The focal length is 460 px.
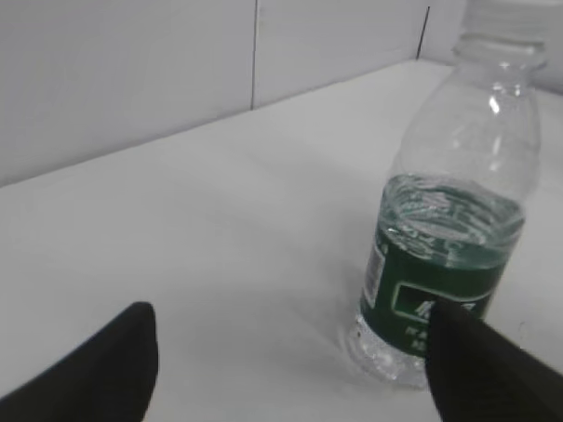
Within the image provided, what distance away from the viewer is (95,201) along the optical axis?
362mm

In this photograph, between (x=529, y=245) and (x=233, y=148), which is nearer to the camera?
(x=529, y=245)

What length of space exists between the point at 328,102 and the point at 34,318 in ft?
1.37

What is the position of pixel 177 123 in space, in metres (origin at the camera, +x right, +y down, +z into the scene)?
(-0.110, -0.093, 0.484)

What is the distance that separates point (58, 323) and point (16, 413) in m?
0.20

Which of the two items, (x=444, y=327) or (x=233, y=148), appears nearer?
(x=444, y=327)

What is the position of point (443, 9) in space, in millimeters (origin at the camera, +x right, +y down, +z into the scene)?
(264, -329, 745)

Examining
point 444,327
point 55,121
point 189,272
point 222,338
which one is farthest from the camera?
point 55,121

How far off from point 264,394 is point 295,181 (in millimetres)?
209

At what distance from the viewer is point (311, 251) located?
12.65 inches

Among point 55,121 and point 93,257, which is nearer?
point 93,257

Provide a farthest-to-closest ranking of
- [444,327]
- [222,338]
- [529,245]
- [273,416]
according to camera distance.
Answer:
[529,245]
[222,338]
[273,416]
[444,327]

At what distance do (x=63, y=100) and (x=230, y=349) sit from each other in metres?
0.28

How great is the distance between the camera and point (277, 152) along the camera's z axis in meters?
0.44

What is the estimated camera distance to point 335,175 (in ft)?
1.36

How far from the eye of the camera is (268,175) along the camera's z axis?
407 mm

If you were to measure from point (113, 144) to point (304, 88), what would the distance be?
0.27 meters

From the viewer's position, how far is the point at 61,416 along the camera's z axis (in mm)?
74

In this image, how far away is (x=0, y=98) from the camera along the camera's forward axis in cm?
35.9

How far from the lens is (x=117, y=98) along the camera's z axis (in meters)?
0.43

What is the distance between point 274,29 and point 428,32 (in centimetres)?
37.6

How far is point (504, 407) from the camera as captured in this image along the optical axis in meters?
0.08

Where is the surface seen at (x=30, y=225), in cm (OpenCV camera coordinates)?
(-18.0, 1.0, 33.2)
